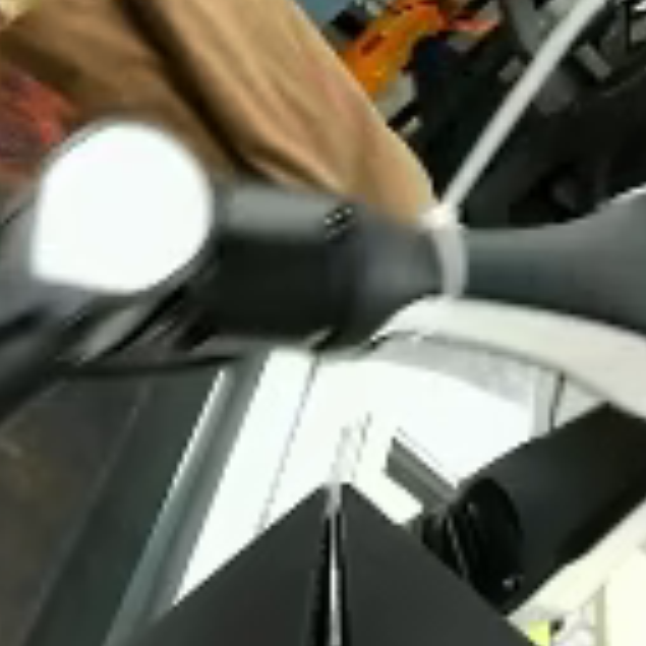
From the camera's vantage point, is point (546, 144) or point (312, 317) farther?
point (546, 144)

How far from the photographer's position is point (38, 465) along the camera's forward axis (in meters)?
0.71

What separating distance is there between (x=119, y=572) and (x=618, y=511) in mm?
290

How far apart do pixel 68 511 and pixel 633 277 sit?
369mm

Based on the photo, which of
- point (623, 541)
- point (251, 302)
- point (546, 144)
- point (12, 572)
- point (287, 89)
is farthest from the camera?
point (546, 144)

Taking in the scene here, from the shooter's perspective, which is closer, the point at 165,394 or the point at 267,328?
the point at 267,328

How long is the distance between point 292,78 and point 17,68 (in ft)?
0.67

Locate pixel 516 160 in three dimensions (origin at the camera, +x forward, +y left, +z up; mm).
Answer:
(1889, -298, 252)

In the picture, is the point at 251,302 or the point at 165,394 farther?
the point at 165,394

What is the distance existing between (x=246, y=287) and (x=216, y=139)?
535 mm

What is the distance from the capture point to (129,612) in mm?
706

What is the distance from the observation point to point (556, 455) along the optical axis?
68.9cm

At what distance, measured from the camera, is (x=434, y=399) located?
1.02 metres

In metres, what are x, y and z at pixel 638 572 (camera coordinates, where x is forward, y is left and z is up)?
(1.005, -0.261, -0.206)

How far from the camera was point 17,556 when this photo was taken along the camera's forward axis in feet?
0.43

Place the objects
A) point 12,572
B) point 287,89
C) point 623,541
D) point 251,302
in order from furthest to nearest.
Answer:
1. point 287,89
2. point 623,541
3. point 251,302
4. point 12,572

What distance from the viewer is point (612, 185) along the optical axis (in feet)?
6.11

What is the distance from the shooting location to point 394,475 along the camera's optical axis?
2.968 ft

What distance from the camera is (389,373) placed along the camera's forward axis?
39.22 inches

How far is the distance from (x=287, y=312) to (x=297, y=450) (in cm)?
48.1

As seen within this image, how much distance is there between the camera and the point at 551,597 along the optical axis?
2.228 ft

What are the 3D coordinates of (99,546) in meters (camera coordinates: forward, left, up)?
(0.716, 0.131, -0.132)

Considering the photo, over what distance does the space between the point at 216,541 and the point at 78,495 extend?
0.10 m
